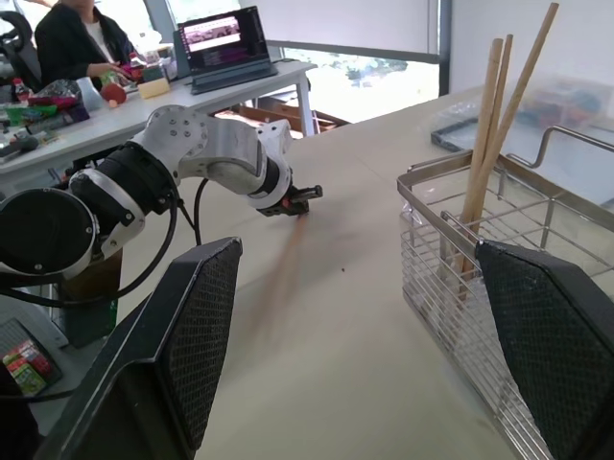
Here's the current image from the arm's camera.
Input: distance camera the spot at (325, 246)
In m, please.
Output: 0.465 meters
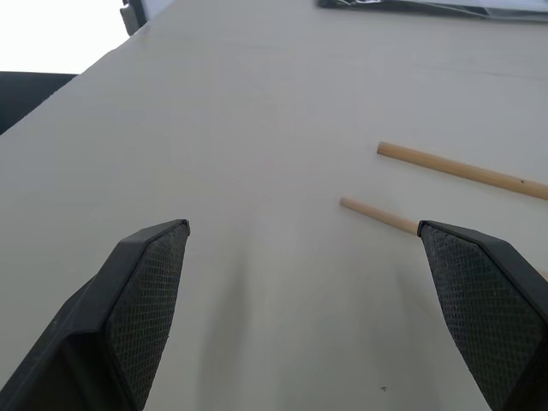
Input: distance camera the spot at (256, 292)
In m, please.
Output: 0.144 meters
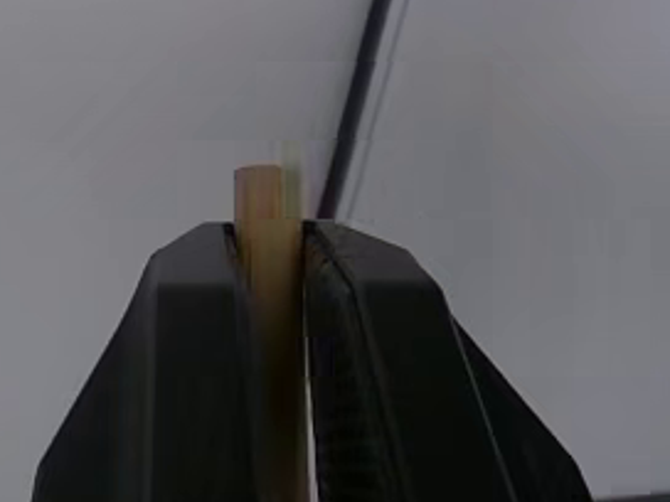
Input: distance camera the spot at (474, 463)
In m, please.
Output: 0.067 meters
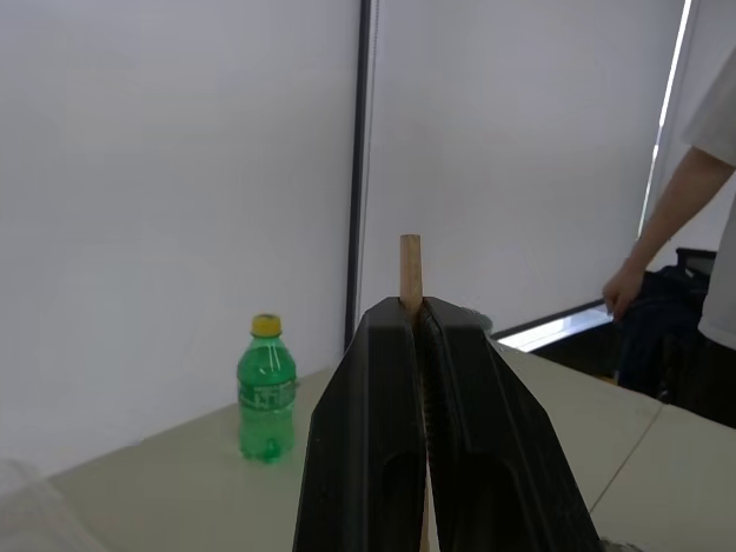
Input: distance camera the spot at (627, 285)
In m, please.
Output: 1.024 meters
